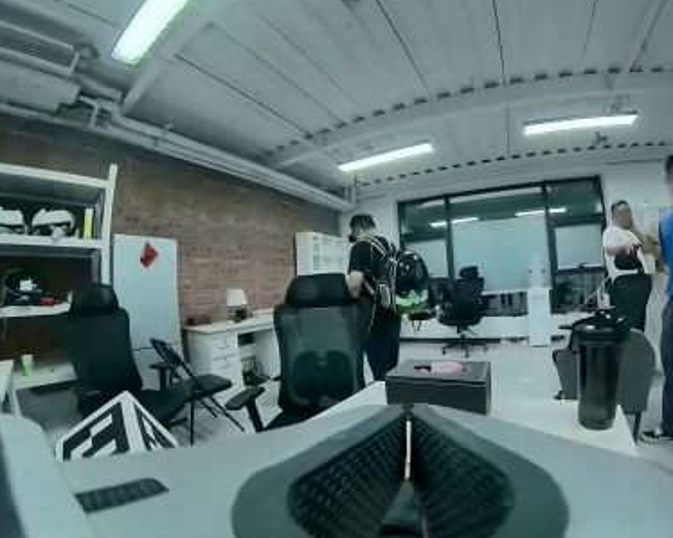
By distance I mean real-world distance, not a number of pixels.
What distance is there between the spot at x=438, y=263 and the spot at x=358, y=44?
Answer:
3.61 metres
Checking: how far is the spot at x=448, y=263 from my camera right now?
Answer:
4.41 metres
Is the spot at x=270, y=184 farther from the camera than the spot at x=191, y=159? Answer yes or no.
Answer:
yes
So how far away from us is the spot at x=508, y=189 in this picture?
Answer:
3.83 metres
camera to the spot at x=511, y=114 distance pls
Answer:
2.43 metres
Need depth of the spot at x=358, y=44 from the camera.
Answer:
1.84 metres
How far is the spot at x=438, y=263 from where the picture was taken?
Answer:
4.53 metres
